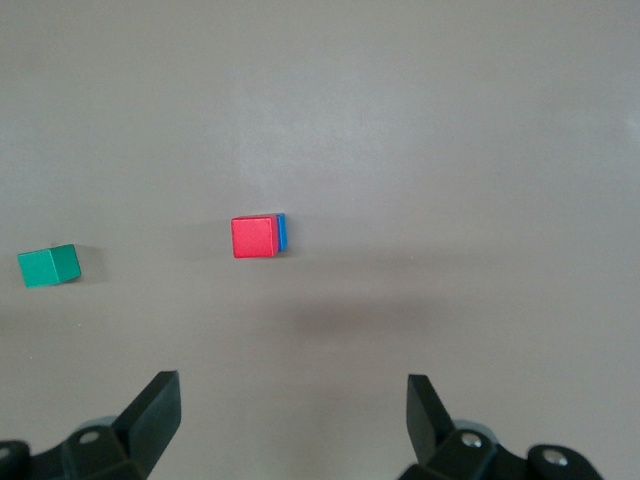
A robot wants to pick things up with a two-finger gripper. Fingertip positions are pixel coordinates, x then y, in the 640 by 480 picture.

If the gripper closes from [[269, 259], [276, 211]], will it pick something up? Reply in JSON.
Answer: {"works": true}

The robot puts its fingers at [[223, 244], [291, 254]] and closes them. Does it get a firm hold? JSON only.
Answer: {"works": true}

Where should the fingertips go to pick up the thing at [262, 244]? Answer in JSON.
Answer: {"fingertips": [[230, 236], [284, 233]]}

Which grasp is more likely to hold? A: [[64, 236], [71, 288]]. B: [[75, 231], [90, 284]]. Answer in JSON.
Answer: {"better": "A", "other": "misses"}

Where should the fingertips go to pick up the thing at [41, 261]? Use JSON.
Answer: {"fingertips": [[48, 235], [62, 292]]}

